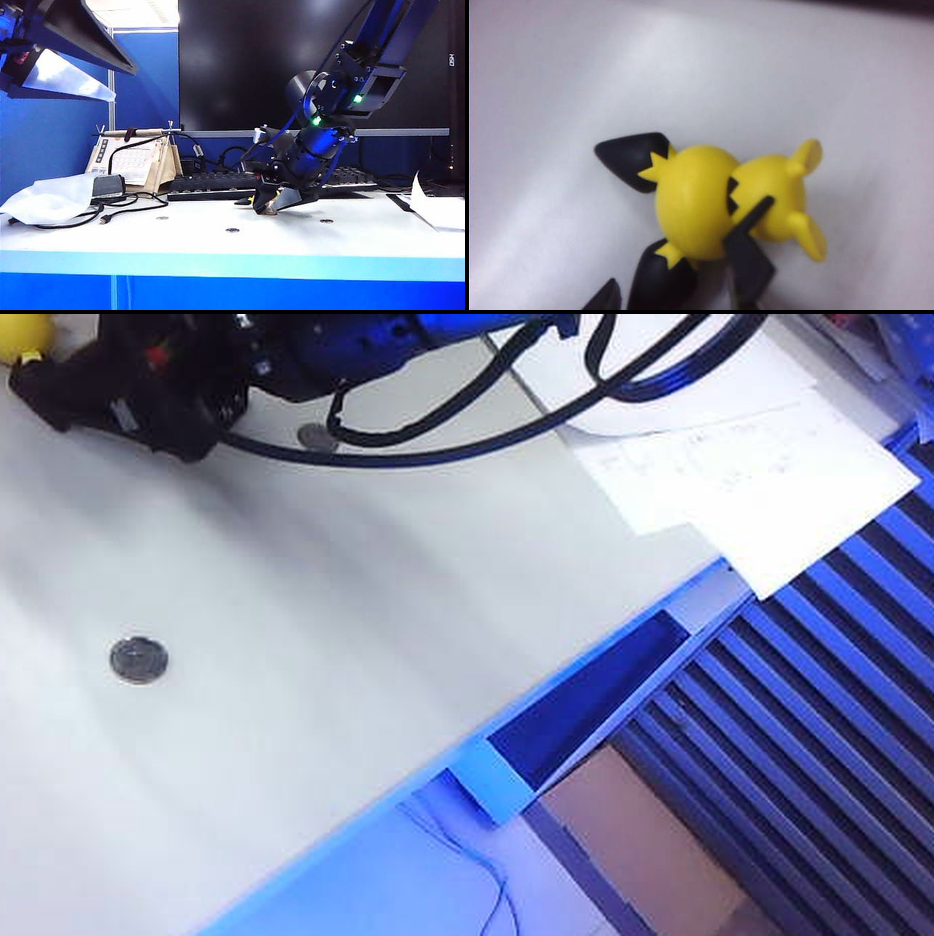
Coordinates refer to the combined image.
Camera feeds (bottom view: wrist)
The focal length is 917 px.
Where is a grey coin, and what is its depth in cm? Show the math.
Pixel: (138, 663)
Edges: (110, 660), (169, 660)
Size in the image = 169 − 110 = 59 px
True size ≈ 1.9 cm
Distance from the camera = focal length × true size ÷ size in the image = 917 × 1.9 ÷ 59 = 29.5 cm
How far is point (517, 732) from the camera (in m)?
1.079
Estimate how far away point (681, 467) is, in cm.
49.5
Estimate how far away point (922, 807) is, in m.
1.083
